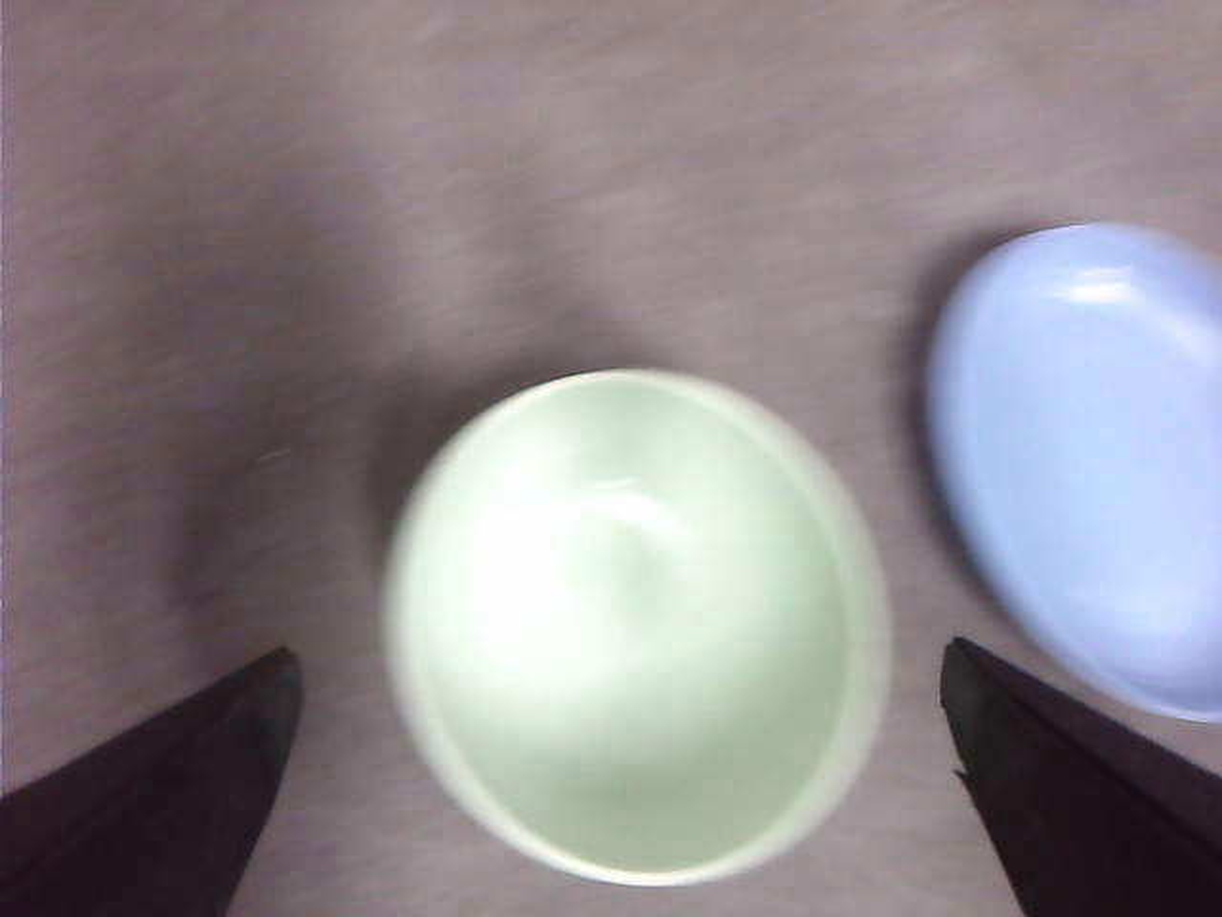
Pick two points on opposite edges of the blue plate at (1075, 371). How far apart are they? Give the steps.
Actual size ≈ 18.4 cm
Opposite edges: (1074, 228), (1074, 671)
Size in pixels = 671 − 228 = 443 px
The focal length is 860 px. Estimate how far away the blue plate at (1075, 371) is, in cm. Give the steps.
Distance from the camera = focal length × actual size ÷ size in pixels = 860 × 18.4 ÷ 443 = 35.7 cm
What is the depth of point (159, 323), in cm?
27.3
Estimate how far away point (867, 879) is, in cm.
29.6
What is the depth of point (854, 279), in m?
0.357
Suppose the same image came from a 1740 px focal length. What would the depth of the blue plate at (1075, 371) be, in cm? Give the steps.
Distance from the camera = focal length × actual size ÷ size in pixels = 1740 × 18.4 ÷ 443 = 72.3 cm
